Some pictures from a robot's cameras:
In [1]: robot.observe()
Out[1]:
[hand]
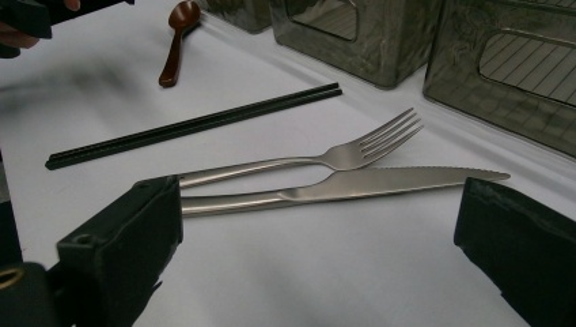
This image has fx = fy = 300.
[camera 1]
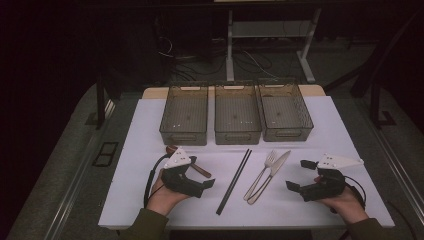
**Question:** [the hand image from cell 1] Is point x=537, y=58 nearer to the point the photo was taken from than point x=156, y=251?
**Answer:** No

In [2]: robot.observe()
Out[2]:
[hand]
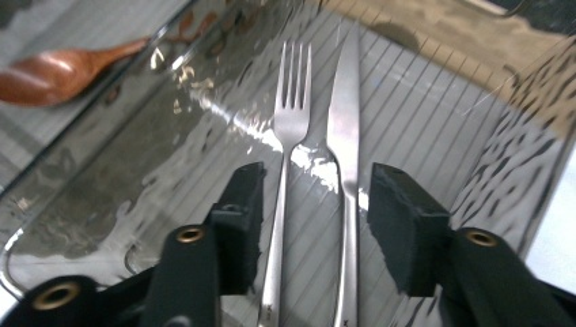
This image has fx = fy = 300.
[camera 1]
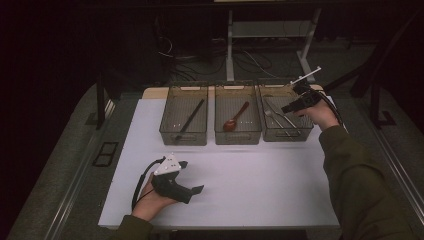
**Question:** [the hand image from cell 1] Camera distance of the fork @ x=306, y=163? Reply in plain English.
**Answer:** The camera sees the fork @ x=306, y=163 at a depth of 19.6 cm.

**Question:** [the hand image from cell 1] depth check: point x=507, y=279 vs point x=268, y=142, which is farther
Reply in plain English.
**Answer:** For point x=507, y=279 versus point x=268, y=142, the deeper object is point x=268, y=142.

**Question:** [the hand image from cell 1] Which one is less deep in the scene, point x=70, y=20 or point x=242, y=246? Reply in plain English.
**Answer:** For point x=70, y=20 versus point x=242, y=246, closer to the camera is point x=242, y=246.

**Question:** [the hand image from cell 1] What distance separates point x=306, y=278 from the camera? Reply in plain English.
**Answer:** The scene depth at point x=306, y=278 is 14.8 cm.

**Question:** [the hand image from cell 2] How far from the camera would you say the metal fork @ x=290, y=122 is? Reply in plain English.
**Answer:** The camera is separated from the metal fork @ x=290, y=122 by 20.0 cm.

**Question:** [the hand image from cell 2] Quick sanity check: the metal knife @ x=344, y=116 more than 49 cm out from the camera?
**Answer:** No

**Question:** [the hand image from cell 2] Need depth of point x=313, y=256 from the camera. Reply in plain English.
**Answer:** From where the picture was taken, point x=313, y=256 is about 17.6 cm away.

